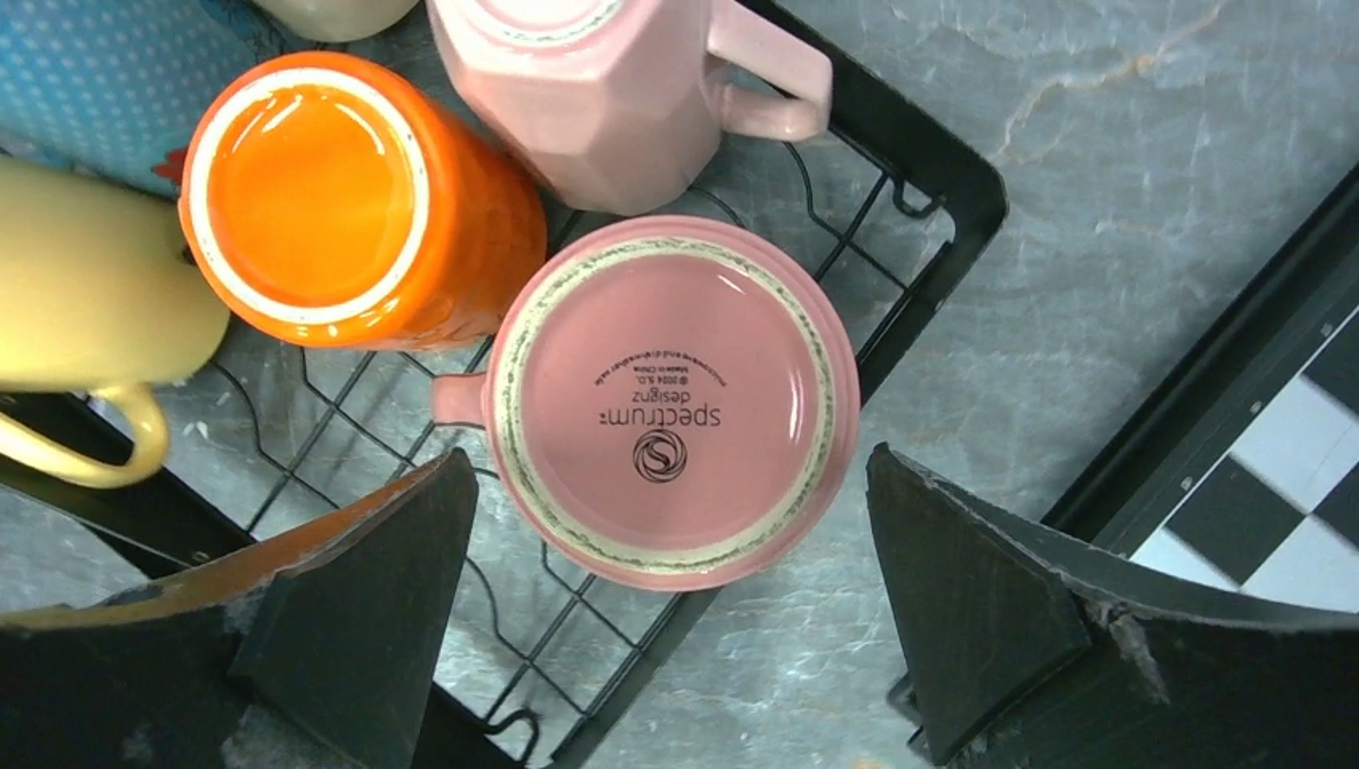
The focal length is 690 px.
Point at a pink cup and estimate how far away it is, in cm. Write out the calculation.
Pixel: (662, 399)
Opposite edges: (540, 271), (803, 534)
Span in pixels = √((803 − 540)² + (534 − 271)²) = 372 px
Physical span ≈ 8.3 cm
Depth = focal length × physical span ÷ span in pixels = 690 × 8.3 ÷ 372 = 15.4 cm
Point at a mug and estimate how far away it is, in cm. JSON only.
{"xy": [587, 76], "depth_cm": 16.0}
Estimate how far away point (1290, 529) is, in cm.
24.5
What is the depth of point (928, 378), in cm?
28.8
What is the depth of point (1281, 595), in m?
0.246
